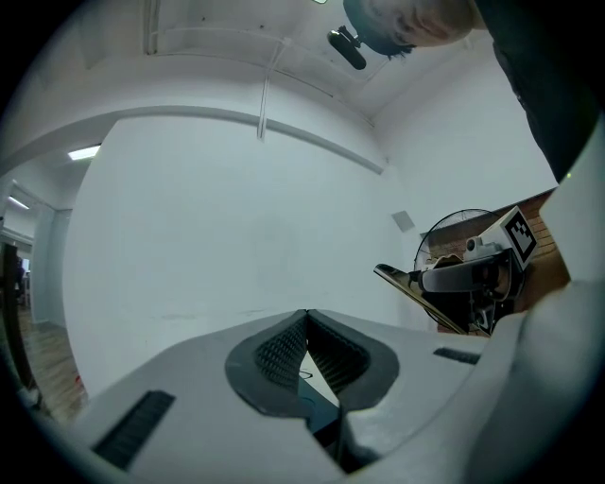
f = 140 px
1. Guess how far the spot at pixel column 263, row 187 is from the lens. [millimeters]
693 mm.
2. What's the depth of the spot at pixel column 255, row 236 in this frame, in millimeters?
624 mm.
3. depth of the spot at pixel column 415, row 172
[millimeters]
1129 mm.
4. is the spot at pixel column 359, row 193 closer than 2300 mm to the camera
Yes.
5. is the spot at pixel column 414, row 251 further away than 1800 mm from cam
No.
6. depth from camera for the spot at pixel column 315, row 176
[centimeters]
87.6 cm.
